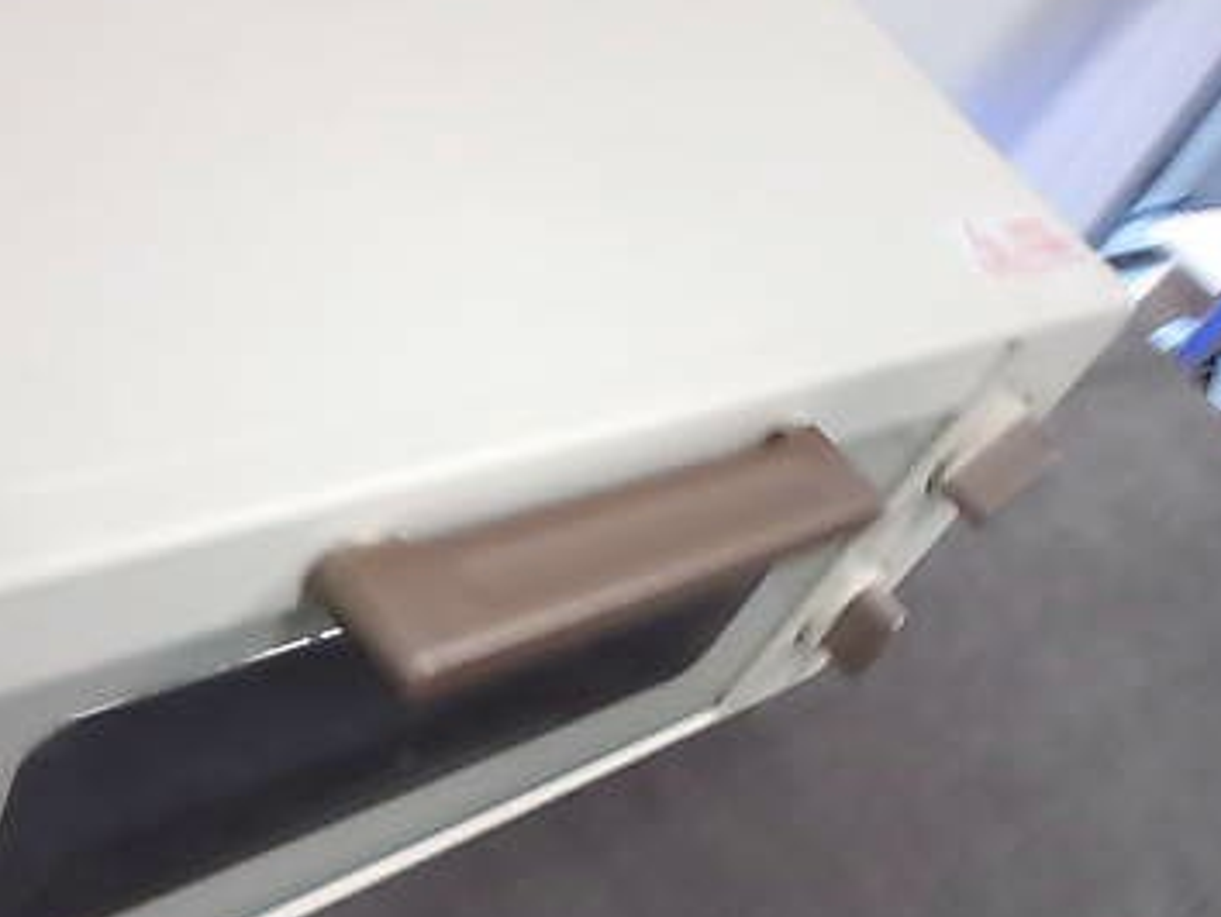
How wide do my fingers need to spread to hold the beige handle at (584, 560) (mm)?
Around 26 mm across.
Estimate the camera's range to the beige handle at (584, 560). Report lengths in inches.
The camera is 11.0 in from the beige handle at (584, 560).
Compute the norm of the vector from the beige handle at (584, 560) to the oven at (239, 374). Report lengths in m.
Roughly 0.067 m in a straight line.
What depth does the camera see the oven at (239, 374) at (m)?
0.248 m or so.
